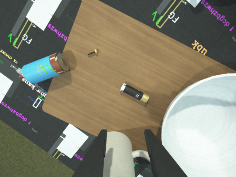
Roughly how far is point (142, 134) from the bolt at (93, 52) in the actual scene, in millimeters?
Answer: approx 175 mm
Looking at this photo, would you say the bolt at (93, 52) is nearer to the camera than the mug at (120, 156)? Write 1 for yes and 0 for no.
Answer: 0
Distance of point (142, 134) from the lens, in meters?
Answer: Estimated at 0.223 m.
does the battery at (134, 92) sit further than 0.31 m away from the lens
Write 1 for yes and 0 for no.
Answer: 0
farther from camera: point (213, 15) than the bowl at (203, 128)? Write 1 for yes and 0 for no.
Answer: 0
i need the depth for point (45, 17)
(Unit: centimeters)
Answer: 19.5 cm from the camera.
